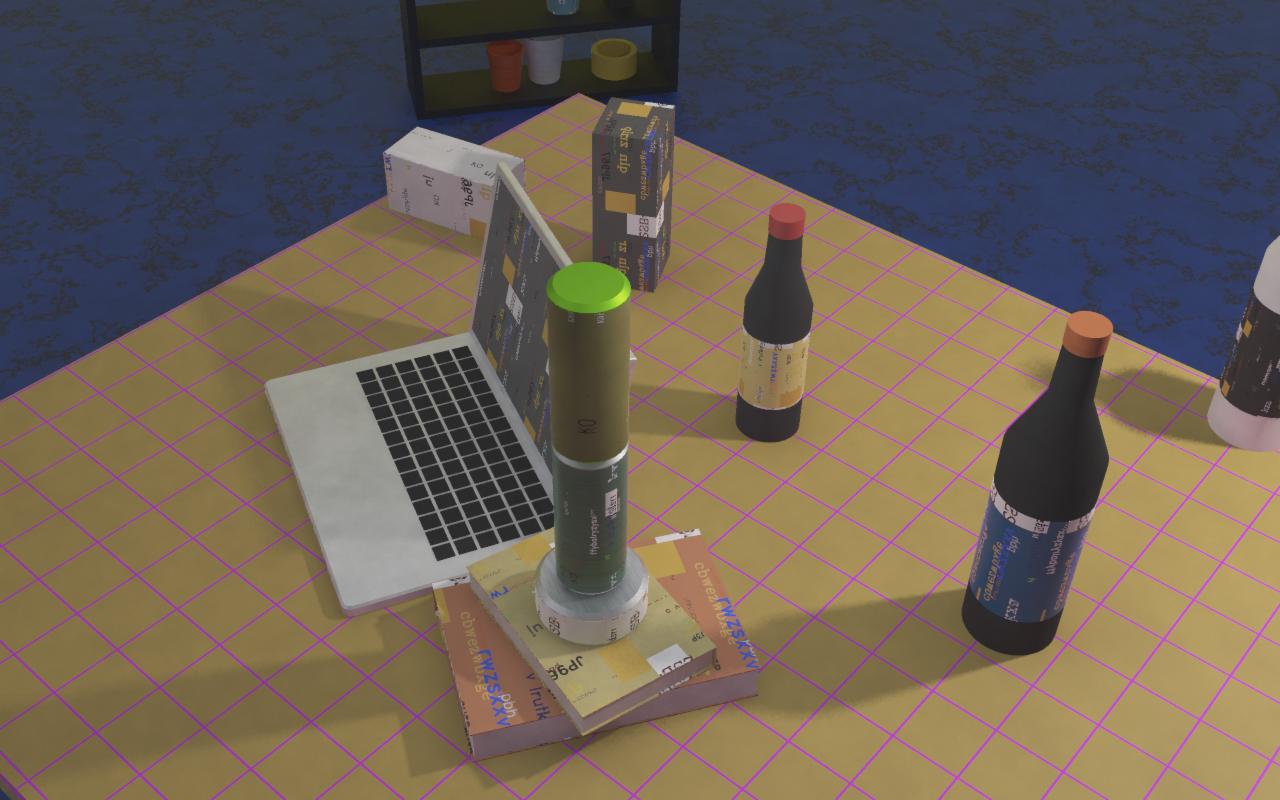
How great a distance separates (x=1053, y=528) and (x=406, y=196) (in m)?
0.84

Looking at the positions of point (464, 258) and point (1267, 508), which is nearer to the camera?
point (1267, 508)

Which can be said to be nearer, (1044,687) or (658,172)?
(1044,687)

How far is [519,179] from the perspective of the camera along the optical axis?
1560 mm

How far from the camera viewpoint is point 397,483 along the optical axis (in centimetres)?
125.8

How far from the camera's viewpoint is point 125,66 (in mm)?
3101

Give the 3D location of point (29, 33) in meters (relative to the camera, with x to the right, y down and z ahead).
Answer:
(-1.361, -0.817, 3.210)

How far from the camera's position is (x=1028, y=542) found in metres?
1.06

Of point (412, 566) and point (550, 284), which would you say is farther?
point (412, 566)

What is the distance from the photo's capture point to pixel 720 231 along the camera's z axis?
1.59 m

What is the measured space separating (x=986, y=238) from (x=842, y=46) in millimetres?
778

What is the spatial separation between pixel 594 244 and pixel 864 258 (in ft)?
0.98

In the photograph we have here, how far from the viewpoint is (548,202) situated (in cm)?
162.5

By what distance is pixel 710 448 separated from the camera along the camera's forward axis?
131.7cm

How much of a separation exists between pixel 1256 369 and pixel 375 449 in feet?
2.58

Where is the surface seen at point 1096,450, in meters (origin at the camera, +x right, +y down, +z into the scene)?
(0.323, 0.036, 1.017)

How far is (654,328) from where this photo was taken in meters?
1.45
